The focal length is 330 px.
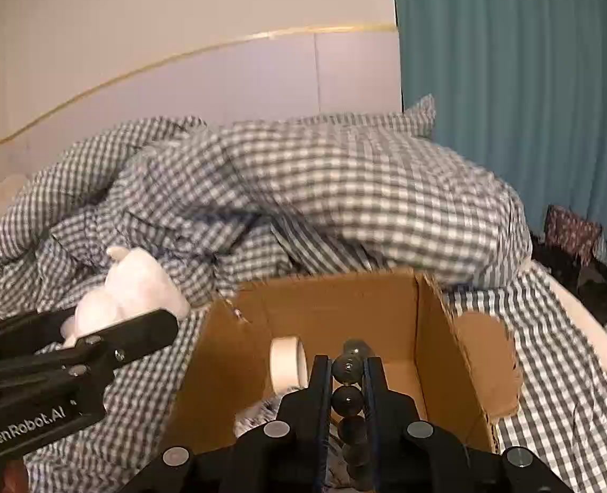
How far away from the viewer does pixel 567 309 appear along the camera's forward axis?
404mm

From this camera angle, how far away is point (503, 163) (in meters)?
1.40

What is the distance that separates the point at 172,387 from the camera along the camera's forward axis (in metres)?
0.45

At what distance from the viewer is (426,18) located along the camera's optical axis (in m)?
1.08

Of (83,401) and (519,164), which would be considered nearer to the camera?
(83,401)

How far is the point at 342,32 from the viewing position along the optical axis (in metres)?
1.11

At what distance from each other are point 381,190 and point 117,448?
1.639 ft

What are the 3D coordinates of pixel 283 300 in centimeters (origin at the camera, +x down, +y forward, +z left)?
(6.4, 38.9, 2.5)

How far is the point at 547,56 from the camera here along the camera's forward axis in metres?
1.09

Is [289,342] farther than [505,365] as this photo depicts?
Yes

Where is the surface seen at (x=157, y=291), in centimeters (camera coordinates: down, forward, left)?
(2.1, 15.2, 7.4)

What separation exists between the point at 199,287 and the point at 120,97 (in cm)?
119.5

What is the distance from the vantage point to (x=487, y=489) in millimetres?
51

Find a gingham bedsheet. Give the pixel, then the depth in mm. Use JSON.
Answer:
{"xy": [558, 403], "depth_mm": 281}

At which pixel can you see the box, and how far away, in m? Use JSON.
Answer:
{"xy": [441, 350], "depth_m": 0.289}

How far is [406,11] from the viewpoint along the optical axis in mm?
1067

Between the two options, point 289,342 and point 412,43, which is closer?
point 289,342

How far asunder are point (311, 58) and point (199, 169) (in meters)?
0.96

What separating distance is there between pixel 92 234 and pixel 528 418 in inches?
32.98
